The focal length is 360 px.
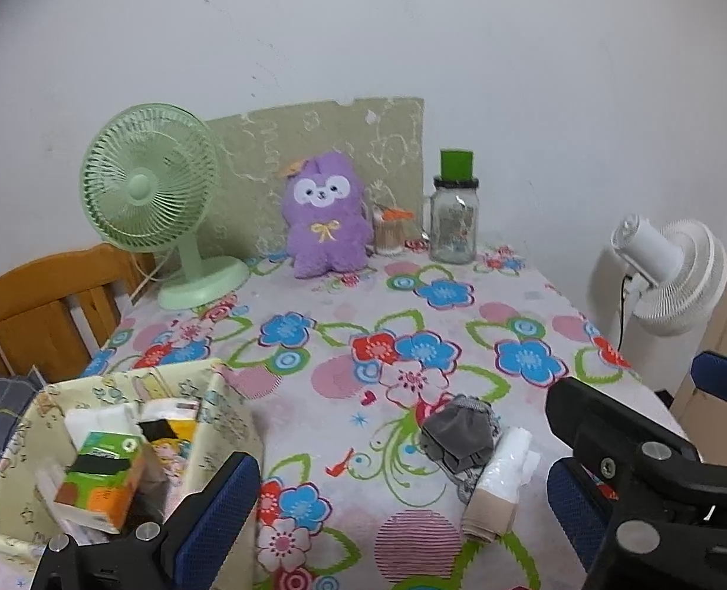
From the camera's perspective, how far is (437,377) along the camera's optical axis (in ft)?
1.118

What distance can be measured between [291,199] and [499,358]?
0.412 m

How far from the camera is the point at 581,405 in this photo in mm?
81

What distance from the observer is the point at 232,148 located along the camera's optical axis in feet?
1.991

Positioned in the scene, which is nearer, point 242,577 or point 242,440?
point 242,577

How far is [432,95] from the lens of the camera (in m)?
0.590

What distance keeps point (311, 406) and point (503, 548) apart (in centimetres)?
20.7

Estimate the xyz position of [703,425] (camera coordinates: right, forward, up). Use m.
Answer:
(1.225, 0.814, -0.415)

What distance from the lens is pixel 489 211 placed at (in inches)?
27.43

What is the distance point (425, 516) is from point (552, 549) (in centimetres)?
9.2

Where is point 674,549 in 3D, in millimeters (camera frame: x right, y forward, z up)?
(42, 26, -33)

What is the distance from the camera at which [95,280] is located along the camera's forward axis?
2.091 feet

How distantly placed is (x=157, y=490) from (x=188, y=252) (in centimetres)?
42.2

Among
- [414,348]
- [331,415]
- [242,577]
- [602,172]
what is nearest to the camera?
[242,577]

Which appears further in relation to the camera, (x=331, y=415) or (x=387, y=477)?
(x=331, y=415)

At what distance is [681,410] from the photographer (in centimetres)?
93.7

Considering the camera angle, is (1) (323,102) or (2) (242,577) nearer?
(2) (242,577)

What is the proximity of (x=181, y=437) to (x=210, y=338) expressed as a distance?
0.817 feet

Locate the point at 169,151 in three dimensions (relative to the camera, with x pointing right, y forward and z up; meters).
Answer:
(-0.254, 0.401, 0.197)

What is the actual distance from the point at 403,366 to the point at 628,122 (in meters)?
0.776

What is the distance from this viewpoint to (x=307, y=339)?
0.421 meters

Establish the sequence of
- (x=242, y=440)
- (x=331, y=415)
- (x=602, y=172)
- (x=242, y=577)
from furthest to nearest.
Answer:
(x=602, y=172), (x=331, y=415), (x=242, y=440), (x=242, y=577)

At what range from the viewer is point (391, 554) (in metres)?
0.188
